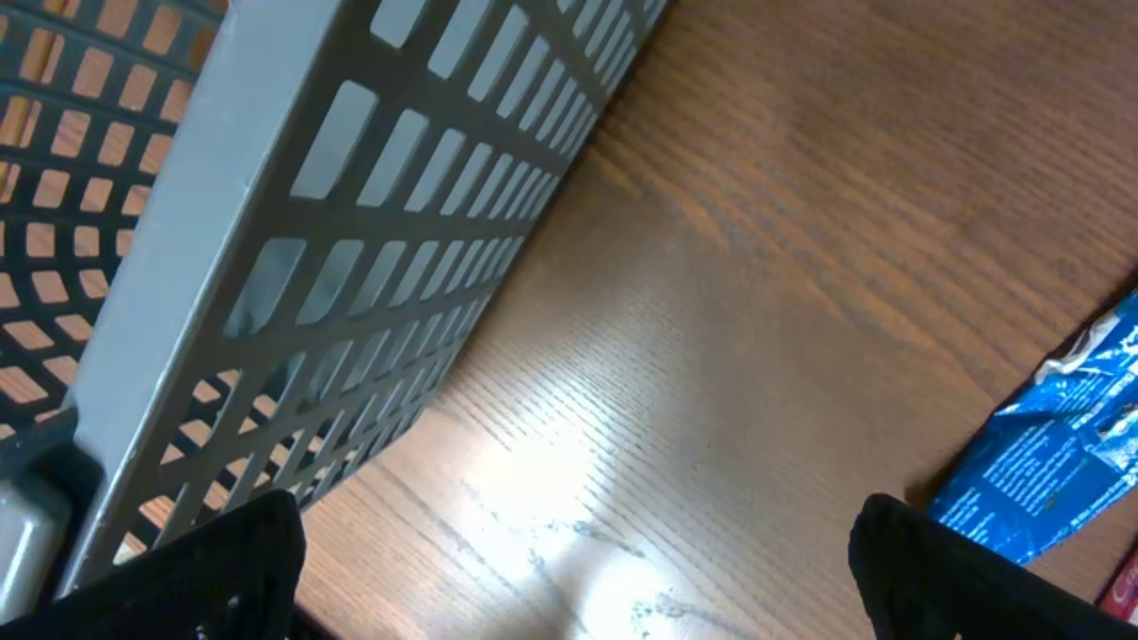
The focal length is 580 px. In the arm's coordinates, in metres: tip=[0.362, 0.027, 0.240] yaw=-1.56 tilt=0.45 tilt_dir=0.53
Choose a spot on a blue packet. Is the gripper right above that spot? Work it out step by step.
Blue packet: at (1049, 464)
Spot straight below the gripper: (670, 349)
Error right in the image ≈ 0.185 m
Error up in the image ≈ -0.046 m
Image right, in the arm's axes = (cos(yaw), sin(yaw)) = (cos(-1.56), sin(-1.56)) = (0.011, -1.000)
Image up, in the arm's axes = (-sin(yaw), cos(yaw)) = (1.000, 0.011)
Move = error right * image right + error up * image up = 0.185 * (0.011, -1.000) + (-0.046) * (1.000, 0.011) = (-0.044, -0.186) m
Goal = tip + move = (0.362, 0.027) + (-0.044, -0.186) = (0.318, -0.159) m
Length of the move = sqrt((-0.044)^2 + (-0.186)^2) = 0.191 m
Lined up (within 0.02 m)? 0.191 >= 0.02, so no
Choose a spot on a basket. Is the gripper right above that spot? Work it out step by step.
Basket: at (269, 267)
Spot straight below the gripper: (670, 349)
Error right in the image ≈ -0.067 m
Error up in the image ≈ 0.043 m
Image right, in the arm's axes = (cos(yaw), sin(yaw)) = (cos(-1.56), sin(-1.56)) = (0.011, -1.000)
Image up, in the arm's axes = (-sin(yaw), cos(yaw)) = (1.000, 0.011)
Move = error right * image right + error up * image up = -0.067 * (0.011, -1.000) + 0.043 * (1.000, 0.011) = (0.042, 0.067) m
Goal = tip + move = (0.362, 0.027) + (0.042, 0.067) = (0.404, 0.094) m
Length of the move = sqrt(0.042^2 + 0.067^2) = 0.079 m
Lined up (within 0.02 m)? 0.079 >= 0.02, so no
